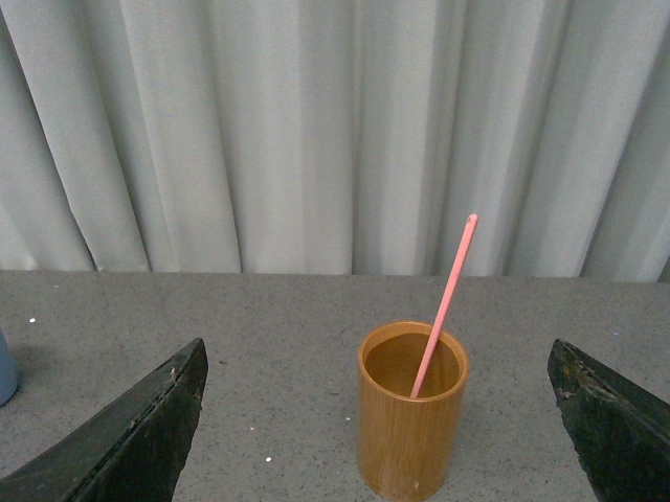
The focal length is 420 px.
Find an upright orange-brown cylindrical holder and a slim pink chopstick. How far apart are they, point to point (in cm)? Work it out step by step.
Upright orange-brown cylindrical holder: at (410, 440), depth ≈ 29.6 cm
Slim pink chopstick: at (442, 305), depth ≈ 30.3 cm
Gap in the image plane ≈ 9.9 cm
Depth gap = 30.3 - 29.6 = 0.7 cm
Total distance = sqrt(gap in the image plane^2 + depth gap^2) = sqrt(9.9^2 + 0.7^2) = 9.9 cm
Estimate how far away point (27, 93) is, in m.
0.513
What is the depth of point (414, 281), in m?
0.622
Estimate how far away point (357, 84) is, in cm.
52.8
